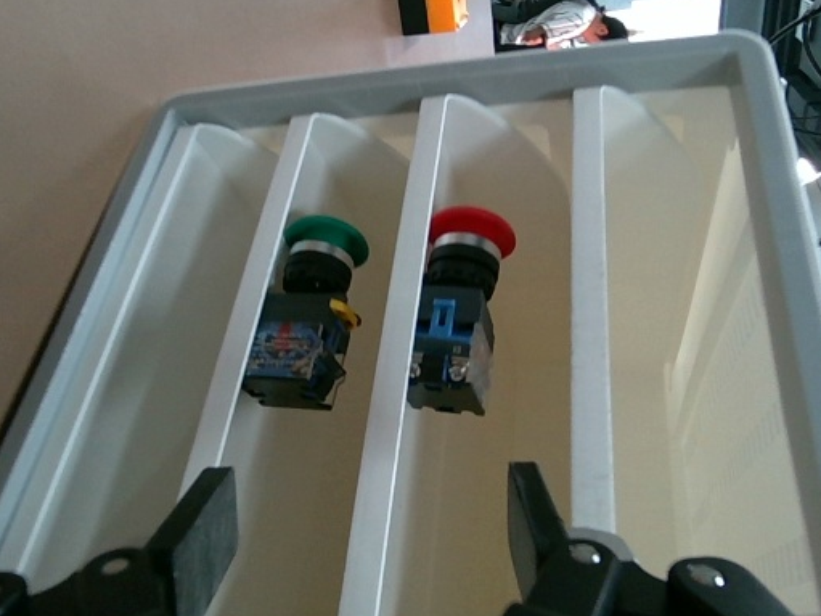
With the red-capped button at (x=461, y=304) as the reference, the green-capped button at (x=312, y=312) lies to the left in the picture.
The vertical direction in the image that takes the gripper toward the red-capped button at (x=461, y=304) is up.
